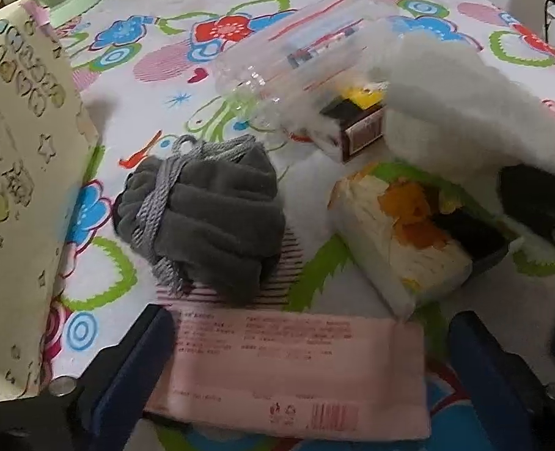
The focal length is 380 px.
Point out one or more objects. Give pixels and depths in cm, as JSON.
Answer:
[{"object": "flat pink packet", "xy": [299, 376], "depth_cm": 10.5}, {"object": "small box", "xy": [360, 132], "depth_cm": 16.0}, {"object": "soft tissue pack", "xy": [396, 245], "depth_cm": 11.3}]

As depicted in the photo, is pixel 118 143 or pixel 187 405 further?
pixel 118 143

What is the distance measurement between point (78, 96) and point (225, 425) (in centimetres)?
17.4

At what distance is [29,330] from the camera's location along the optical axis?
4.52 inches

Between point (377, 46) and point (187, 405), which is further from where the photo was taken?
point (377, 46)

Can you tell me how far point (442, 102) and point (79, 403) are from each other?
0.112 meters

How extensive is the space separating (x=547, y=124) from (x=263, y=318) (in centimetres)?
10.5

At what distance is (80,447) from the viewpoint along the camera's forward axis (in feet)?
0.181

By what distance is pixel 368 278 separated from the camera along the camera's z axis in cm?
13.2

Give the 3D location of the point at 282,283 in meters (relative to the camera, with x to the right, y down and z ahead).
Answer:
(0.002, 0.021, 0.135)

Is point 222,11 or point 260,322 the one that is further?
point 222,11

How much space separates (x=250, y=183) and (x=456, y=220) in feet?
0.228

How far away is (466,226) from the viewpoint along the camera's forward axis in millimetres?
112

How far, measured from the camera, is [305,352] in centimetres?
10.9

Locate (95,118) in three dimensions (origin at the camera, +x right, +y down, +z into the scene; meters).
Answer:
(-0.122, -0.069, 0.222)

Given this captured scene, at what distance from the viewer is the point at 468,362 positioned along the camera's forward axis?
0.087 m

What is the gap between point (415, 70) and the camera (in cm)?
9.0

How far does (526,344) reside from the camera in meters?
0.106
